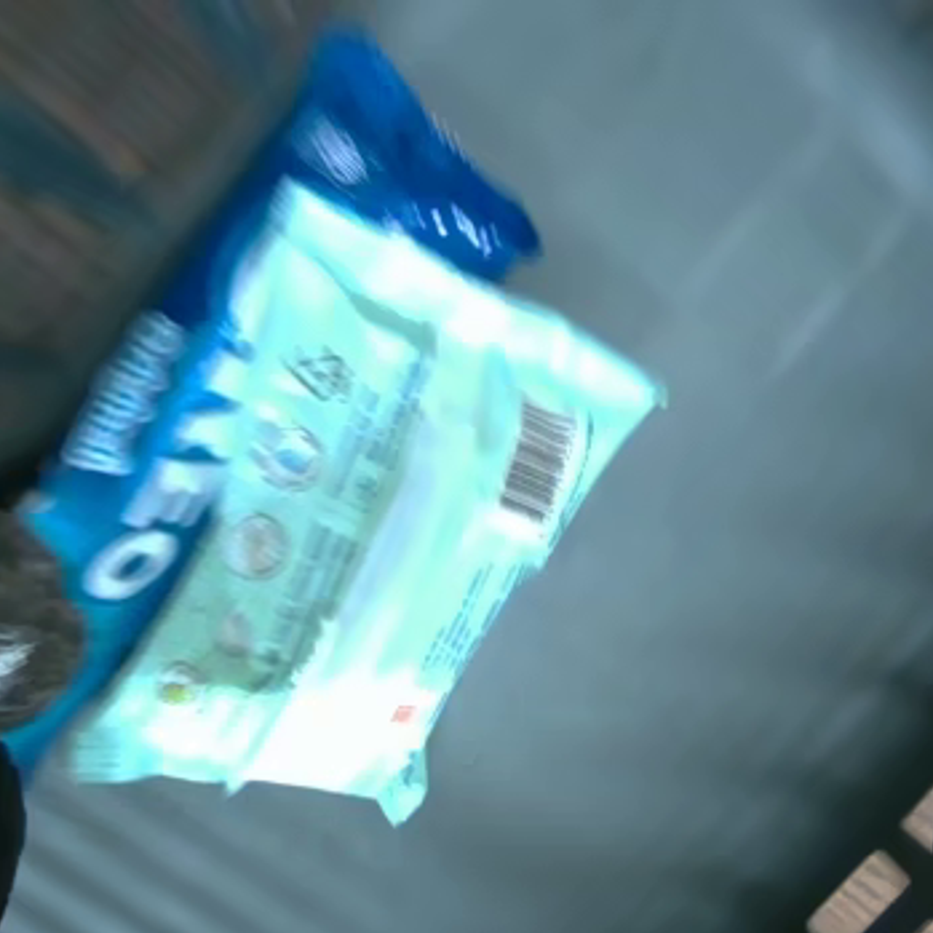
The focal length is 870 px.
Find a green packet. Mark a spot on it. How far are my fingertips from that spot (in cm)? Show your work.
Where the fingertips would meet: at (458, 791), depth: about 9.5 cm
Green packet: at (437, 423), depth: about 19.1 cm
Forward = object depth - fingertip depth = 19.1 - 9.5 = 9.6 cm
Right of the fingertips: about -0.6 cm
Down from the fingertips: about -4.7 cm
Straight-line distance = sqrt(forward^2 + right^2 + down^2) = sqrt(9.6^2 + (-0.6)^2 + (-4.7)^2) = 10.7 cm
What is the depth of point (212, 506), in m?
0.188
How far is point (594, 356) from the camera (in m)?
0.207
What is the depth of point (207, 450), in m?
0.184
